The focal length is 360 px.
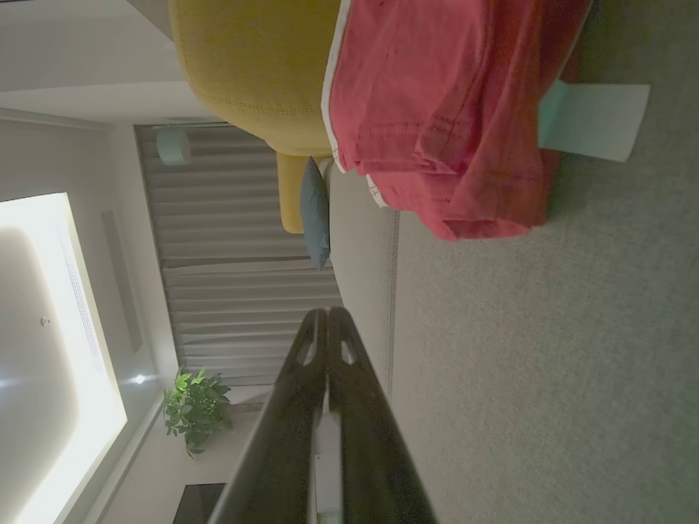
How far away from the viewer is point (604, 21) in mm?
139

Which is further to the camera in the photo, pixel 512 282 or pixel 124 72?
pixel 124 72

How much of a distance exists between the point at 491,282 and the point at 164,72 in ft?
6.32

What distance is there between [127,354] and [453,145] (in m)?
4.26

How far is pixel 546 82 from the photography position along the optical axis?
0.445 ft

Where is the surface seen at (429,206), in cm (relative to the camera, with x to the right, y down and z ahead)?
(3.8, -2.6, 17.6)

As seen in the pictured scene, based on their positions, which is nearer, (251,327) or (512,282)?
(512,282)

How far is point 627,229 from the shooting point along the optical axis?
134mm

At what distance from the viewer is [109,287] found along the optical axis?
10.858 ft

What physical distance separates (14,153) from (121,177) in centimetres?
126.0

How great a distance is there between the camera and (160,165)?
357.0 cm

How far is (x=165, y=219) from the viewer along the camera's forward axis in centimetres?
370.8

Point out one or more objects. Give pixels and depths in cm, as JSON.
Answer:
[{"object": "pale curtains", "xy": [236, 241], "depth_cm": 386.1}]

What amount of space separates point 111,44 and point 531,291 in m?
2.08

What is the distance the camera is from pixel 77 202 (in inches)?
113.67

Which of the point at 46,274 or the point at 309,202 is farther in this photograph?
the point at 46,274

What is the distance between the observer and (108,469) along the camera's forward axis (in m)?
2.89

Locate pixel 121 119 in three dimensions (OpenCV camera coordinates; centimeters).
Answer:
(-193.5, -121.6, 299.6)
